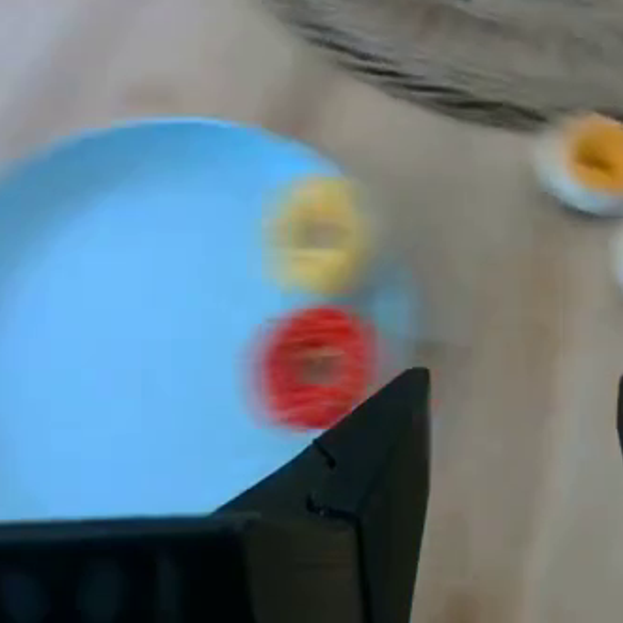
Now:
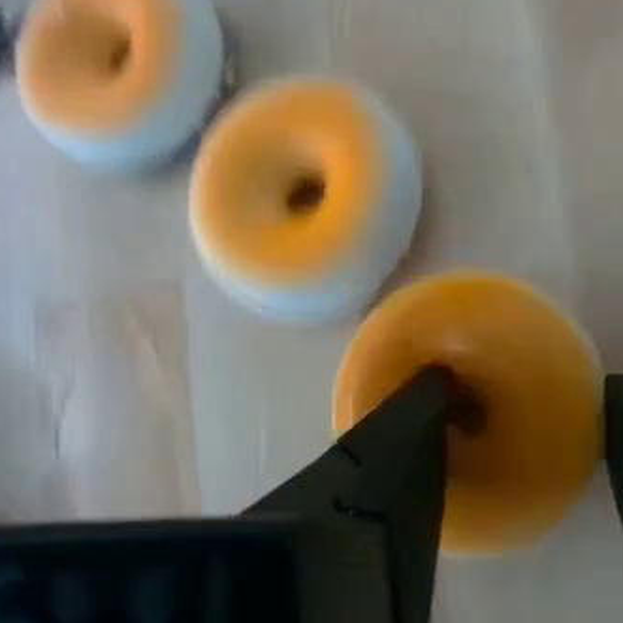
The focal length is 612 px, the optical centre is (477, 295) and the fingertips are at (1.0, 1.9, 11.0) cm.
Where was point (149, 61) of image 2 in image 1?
out of view
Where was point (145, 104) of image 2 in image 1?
[617, 194]
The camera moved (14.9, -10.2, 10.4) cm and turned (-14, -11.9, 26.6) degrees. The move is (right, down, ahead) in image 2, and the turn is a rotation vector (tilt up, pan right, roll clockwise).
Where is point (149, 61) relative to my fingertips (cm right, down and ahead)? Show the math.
In image 1: out of view, so can't triangulate
Depth by eye: about 13.9 cm
Right of the camera = (x - centre x) * depth / focal length = (149 - 477) * 13.9 / 612 = -7.4 cm
Down from the camera = (y - centre y) * depth / focal length = (61 - 295) * 13.9 / 612 = -5.3 cm
From the fingertips = (right, down, depth) - fingertips = (-7.4, -5.3, 13.9) - (1.0, 1.9, 11.0) = (-8.4, -7.2, 2.9) cm
Between the fingers? no
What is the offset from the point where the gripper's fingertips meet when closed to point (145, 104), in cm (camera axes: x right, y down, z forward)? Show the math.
In image 1: (617, 194)
Lens distortion: small
With the camera's turn undone = (617, 194) rotated by (14, 11.9, -26.6) degrees = (665, -72)
Disparity in x = 665 - 145 = 520 px
Pixels from centre = 665 - 477 = 188 px
Depth = (focal length * move right - pixels from centre * move ahead) / disparity = (612 * 14.9 - 188 * 10.4) / 520 = (9118.8 - 1955.2) / 520 = 7163.6 / 520 = 13.8 cm
Right of the camera = (x - centre x) * depth / focal length = (145 - 477) * 13.8 / 612 = -7.5 cm
Down from the camera = (y - centre y) * depth / focal length = (104 - 295) * 13.8 / 612 = -4.3 cm
From the fingertips = (right, down, depth) - fingertips = (-7.5, -4.3, 13.8) - (1.0, 1.9, 11.0) = (-8.5, -6.2, 2.8) cm
Between the fingers? no
